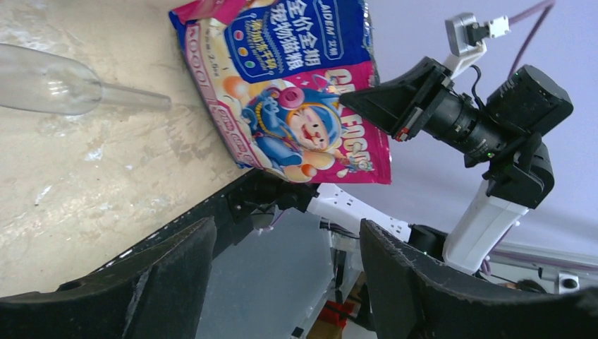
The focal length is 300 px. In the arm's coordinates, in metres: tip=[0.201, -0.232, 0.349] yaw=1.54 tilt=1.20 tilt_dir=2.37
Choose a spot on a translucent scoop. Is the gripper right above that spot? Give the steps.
Translucent scoop: pixel (49, 84)
Spot straight below the gripper: (10, 179)
Error right in the picture ≈ 0.037 m
Error up in the picture ≈ 0.104 m
Picture right, in the arm's axes = (cos(yaw), sin(yaw)) = (cos(1.54), sin(1.54)) = (0.031, 1.000)
Picture up, in the arm's axes = (-sin(yaw), cos(yaw)) = (-1.000, 0.031)
Move = error right × picture right + error up × picture up = 0.037 × (0.031, 1.000) + 0.104 × (-1.000, 0.031) = (-0.103, 0.040) m
New position = tip + move = (0.201, -0.232) + (-0.103, 0.040) = (0.098, -0.192) m
Distance to move = √((-0.103)² + 0.040²) = 0.110 m
Lined up (within 0.02 m)? 0.110 ≥ 0.02, so no
